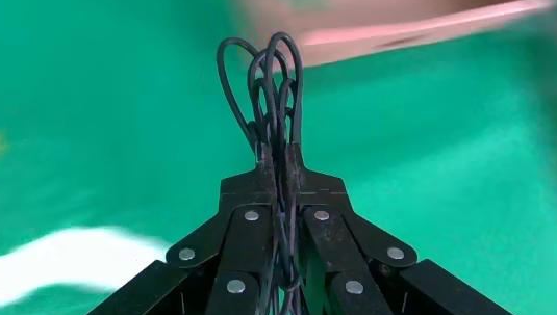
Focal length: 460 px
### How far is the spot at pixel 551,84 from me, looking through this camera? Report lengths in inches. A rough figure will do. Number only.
15

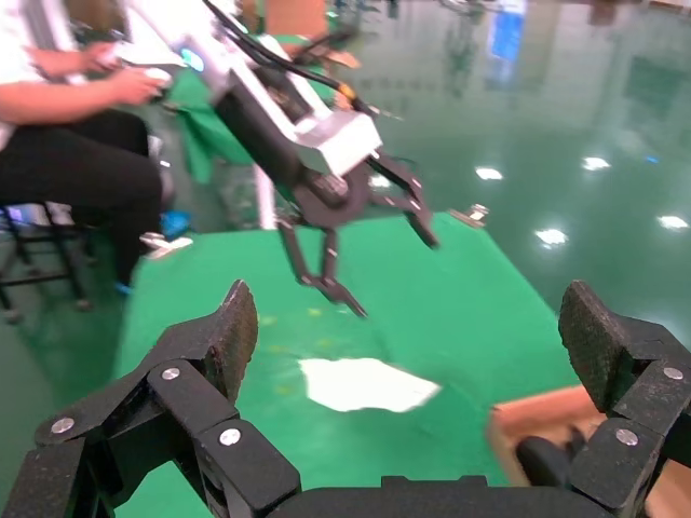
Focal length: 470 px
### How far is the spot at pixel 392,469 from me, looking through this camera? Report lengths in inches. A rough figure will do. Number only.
19

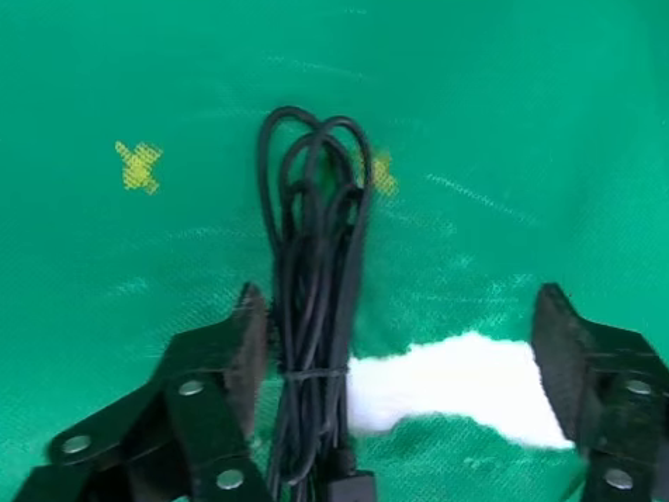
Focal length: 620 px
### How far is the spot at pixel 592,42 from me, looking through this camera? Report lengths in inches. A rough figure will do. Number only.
8

